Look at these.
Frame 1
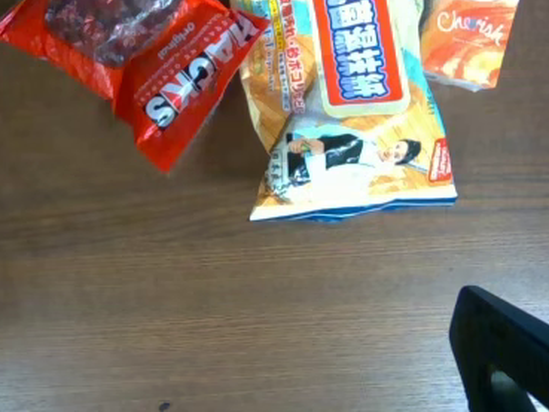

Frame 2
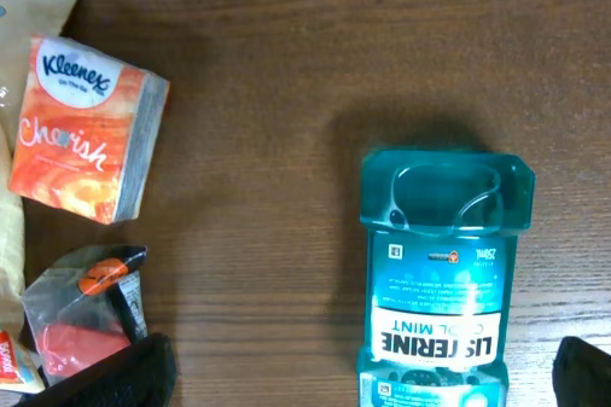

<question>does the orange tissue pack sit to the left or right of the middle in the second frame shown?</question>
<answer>left</answer>
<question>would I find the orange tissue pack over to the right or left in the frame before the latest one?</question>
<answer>right</answer>
